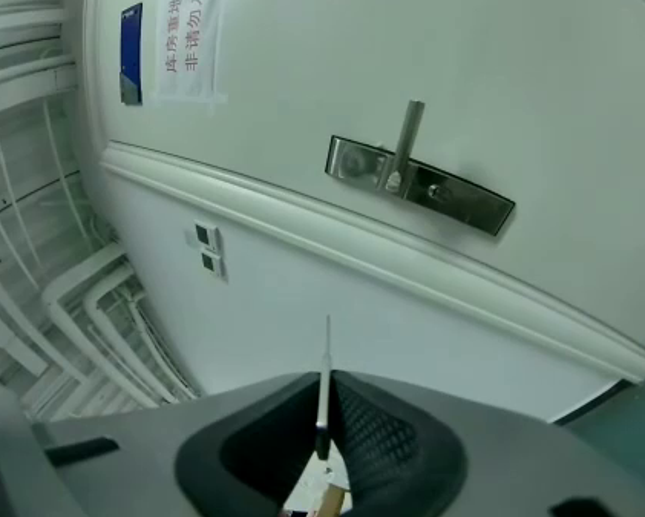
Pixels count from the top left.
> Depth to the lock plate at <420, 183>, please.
In camera coordinates, the lock plate at <420, 183> has a depth of 349 millimetres.
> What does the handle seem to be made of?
Shiny metal
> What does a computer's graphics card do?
It processes and produces the images shown on the screen.
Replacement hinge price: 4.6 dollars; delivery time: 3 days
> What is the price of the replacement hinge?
4.6 dollars
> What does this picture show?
A gripper holds a thin tool in front of a pale door with a metal handle, with a white wall and ceiling pipes off to the side.
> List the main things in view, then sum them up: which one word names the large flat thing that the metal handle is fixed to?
Door
